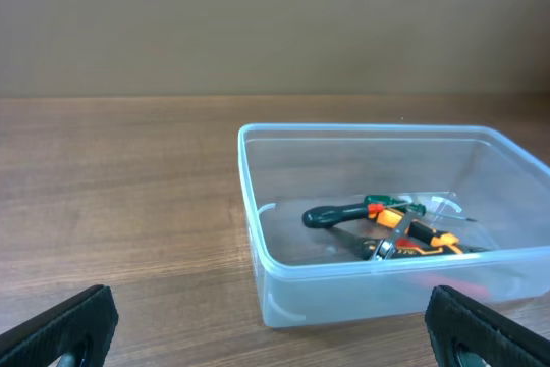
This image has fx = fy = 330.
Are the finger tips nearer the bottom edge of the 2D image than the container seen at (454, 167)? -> yes
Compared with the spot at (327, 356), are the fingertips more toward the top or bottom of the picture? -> top
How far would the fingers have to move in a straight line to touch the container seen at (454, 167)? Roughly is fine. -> 16 inches
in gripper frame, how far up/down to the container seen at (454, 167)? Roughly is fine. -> 4 inches down
